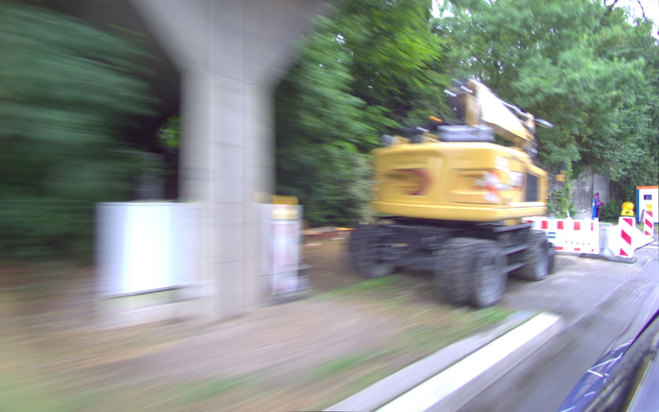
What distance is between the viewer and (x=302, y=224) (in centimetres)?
959

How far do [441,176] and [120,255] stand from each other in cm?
468

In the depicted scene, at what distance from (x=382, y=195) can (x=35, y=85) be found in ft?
16.8

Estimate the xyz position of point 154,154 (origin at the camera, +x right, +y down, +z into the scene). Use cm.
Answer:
(-378, -101, 755)

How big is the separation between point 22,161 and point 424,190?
19.9 feet

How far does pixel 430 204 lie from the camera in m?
5.64

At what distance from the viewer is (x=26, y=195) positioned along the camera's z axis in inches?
218

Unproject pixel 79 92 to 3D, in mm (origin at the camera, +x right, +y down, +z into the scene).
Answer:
(-2498, -1069, 3470)

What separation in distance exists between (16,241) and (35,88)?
10.0ft

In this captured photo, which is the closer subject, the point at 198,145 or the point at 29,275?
the point at 198,145

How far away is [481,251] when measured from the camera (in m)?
5.00

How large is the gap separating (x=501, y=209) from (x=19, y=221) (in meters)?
7.08

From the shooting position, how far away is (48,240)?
18.8 feet

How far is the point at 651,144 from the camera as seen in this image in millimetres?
29340

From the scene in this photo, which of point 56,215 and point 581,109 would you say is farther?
point 581,109

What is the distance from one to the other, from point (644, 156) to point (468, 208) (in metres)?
33.5

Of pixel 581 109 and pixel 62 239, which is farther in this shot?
pixel 581 109

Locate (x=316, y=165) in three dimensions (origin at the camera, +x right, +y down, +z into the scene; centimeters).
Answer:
(-21, -94, 912)

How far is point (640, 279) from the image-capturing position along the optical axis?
685 centimetres

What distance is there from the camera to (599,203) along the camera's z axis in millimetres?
29115

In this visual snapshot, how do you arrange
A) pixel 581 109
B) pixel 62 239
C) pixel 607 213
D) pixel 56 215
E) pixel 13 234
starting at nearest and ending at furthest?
pixel 56 215, pixel 13 234, pixel 62 239, pixel 581 109, pixel 607 213

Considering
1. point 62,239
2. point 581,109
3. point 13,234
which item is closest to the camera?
point 13,234

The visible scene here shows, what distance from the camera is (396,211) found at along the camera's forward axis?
607 cm
